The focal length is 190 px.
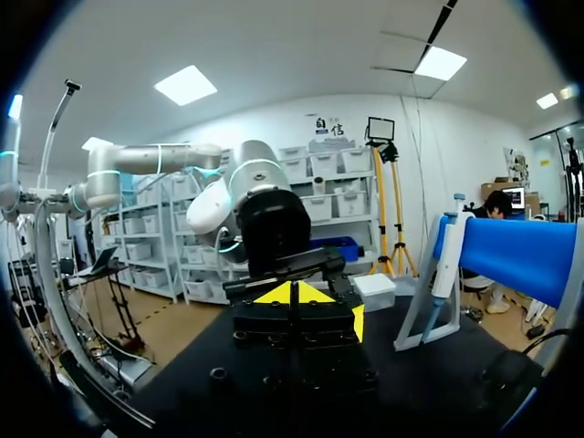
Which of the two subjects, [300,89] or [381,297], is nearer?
[381,297]

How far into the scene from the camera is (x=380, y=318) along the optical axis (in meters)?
0.415

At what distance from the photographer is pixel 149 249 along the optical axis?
247.5 centimetres

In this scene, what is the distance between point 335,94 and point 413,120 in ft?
3.937

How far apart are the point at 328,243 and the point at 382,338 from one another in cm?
185.9

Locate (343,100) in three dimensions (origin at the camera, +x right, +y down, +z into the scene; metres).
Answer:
(0.660, -1.555, 2.289)

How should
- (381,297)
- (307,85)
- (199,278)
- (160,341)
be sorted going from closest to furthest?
(381,297)
(160,341)
(307,85)
(199,278)

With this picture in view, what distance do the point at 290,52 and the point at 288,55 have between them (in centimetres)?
4.3

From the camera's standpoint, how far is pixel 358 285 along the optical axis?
20.72 inches

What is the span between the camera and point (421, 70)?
149.9 cm

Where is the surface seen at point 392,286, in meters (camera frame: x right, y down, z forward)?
(0.269, 0.205, 0.458)

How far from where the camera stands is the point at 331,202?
1.866 meters

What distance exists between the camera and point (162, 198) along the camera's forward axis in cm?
211.6

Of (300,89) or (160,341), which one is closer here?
(160,341)

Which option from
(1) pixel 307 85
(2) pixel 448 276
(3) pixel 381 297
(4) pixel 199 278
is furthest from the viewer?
(4) pixel 199 278

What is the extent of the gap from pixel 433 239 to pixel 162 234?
2.610 m

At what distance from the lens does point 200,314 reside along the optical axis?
179.1 centimetres

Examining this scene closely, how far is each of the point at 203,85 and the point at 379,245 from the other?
2.803m

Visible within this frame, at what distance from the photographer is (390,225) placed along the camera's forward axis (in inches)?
85.83

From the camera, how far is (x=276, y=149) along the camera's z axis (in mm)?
2396

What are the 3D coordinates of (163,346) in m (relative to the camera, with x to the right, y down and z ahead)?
(-1.177, 1.188, 1.095)

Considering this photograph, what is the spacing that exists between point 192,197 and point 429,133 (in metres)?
3.301
